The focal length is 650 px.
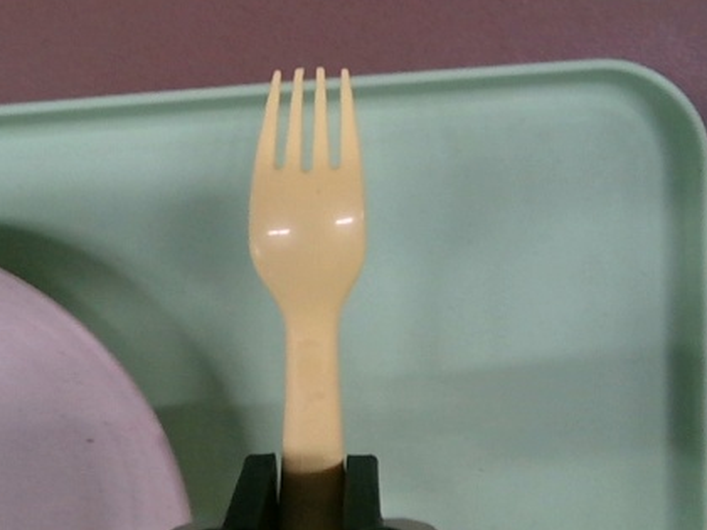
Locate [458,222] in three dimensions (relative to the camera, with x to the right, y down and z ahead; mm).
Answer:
(33, -13, 207)

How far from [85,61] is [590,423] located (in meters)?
0.201

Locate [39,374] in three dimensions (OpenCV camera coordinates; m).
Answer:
(-0.097, 0.034, 0.202)

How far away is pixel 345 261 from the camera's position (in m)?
0.147

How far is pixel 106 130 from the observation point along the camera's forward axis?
0.202 metres

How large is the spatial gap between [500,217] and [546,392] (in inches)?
2.37

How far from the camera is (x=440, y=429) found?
217mm

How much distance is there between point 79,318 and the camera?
210 millimetres

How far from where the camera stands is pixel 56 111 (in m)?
0.196

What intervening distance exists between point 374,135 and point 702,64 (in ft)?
0.350

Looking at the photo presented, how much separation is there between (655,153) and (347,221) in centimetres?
11.5

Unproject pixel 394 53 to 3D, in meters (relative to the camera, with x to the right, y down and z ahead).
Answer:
(0.013, -0.066, 0.202)

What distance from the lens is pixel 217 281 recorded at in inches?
8.23

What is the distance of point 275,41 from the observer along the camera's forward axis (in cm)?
20.2

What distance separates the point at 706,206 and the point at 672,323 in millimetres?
40

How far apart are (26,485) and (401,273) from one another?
138mm

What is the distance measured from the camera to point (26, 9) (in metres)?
0.200

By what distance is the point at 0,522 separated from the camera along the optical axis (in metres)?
0.210
